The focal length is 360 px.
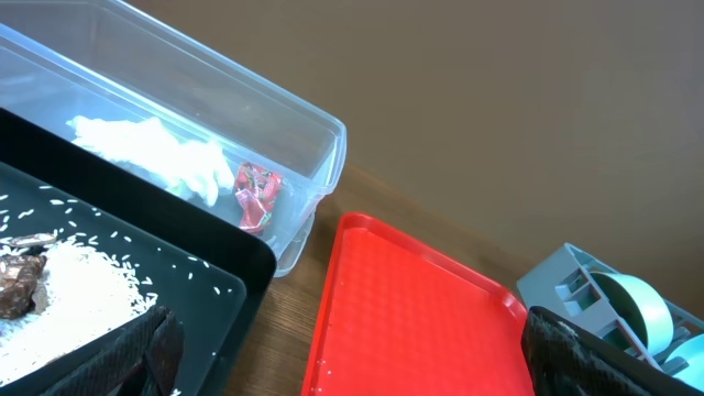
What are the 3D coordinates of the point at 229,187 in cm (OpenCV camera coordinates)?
(-11.1, -0.9, 32.9)

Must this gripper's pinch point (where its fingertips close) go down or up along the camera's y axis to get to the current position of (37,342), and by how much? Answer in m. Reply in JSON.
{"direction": "down", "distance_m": 0.046}

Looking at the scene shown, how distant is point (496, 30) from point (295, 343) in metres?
0.493

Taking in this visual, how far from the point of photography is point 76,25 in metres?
0.374

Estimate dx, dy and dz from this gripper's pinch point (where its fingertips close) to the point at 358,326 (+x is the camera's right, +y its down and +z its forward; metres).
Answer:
(0.009, 0.086, 0.236)

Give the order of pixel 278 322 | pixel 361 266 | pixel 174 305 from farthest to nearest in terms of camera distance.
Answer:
1. pixel 361 266
2. pixel 278 322
3. pixel 174 305

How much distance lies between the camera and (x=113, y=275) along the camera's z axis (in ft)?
0.816

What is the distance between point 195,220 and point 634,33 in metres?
0.620

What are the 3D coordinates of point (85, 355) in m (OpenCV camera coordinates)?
(-0.050, 0.030, 0.066)

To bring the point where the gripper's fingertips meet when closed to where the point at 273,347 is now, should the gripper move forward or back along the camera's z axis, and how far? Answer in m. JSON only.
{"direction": "forward", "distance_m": 0.178}

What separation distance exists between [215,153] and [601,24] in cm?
55.1

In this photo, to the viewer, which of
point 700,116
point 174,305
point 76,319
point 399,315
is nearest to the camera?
point 76,319

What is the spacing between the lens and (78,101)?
0.857 ft

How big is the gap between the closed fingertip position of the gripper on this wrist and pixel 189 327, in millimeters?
198

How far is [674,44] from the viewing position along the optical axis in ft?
1.647

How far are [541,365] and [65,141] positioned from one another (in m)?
0.325

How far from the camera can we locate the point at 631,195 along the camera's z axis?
61.6 cm

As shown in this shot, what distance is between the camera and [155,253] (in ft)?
0.923

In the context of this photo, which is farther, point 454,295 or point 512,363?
point 454,295

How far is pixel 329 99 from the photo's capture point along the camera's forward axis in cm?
57.4

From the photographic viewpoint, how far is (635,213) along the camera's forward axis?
633 mm

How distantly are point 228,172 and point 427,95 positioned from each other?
13.93 inches

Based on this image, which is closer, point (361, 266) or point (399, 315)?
point (399, 315)

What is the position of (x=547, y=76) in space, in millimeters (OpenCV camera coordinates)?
(299, -183, 535)

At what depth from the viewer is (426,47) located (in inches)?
20.76

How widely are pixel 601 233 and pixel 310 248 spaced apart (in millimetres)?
575

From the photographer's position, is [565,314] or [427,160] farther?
[427,160]
